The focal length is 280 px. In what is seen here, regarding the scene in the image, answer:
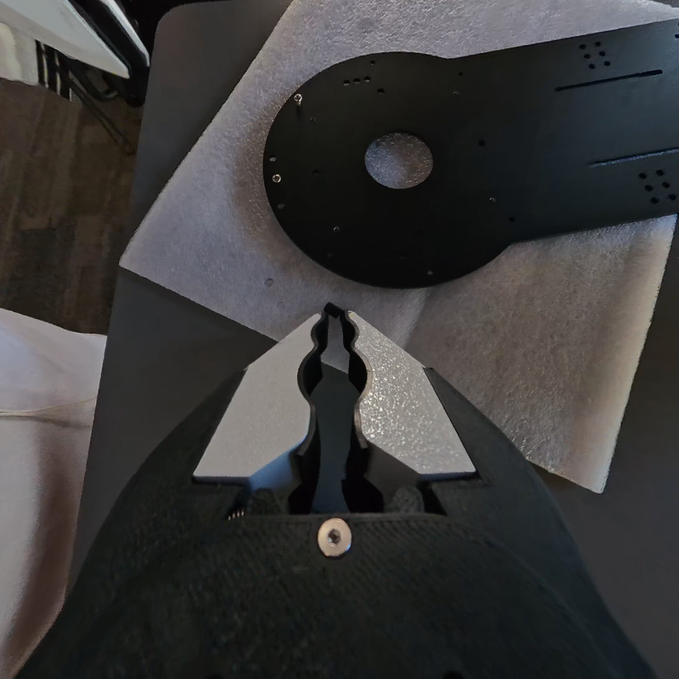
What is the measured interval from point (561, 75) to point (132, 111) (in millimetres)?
2041

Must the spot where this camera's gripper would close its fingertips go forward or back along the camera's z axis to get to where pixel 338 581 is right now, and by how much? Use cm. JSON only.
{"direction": "back", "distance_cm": 10.8}

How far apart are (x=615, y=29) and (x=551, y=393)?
0.788 feet

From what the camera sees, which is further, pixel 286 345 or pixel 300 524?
pixel 286 345

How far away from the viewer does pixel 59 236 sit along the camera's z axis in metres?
1.360

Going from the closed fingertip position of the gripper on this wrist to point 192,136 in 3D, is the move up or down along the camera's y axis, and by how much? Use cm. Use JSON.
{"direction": "up", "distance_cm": 12.3}

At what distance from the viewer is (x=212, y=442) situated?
0.234ft

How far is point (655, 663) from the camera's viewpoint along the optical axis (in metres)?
0.120

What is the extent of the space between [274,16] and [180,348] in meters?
0.251

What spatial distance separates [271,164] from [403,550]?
19.2 centimetres

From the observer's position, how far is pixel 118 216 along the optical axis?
1.371 meters

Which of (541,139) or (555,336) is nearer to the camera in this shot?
(555,336)

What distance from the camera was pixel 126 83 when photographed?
976 millimetres

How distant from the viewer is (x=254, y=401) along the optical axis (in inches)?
3.28

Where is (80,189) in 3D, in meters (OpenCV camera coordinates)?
(-1.284, -0.745, 1.410)

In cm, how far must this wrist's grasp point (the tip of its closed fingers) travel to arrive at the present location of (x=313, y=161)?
9.5

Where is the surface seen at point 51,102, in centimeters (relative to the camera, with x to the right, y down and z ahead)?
(-155.7, -128.0, 154.0)

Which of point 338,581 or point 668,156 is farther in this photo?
point 668,156

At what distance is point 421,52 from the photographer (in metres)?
0.191

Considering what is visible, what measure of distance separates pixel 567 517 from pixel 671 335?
0.360 feet

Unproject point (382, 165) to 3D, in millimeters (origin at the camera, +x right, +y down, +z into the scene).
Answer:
(26, -106, 173)

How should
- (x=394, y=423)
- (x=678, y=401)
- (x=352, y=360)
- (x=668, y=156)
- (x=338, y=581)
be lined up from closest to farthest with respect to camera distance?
(x=338, y=581), (x=394, y=423), (x=352, y=360), (x=678, y=401), (x=668, y=156)

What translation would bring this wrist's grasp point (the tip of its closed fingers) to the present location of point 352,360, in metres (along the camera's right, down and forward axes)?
(0.006, 0.021, -0.048)

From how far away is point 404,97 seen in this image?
0.176 m

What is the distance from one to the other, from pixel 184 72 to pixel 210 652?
29.9cm

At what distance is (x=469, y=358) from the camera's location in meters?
0.148

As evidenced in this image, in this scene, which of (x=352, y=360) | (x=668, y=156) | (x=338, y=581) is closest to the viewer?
(x=338, y=581)
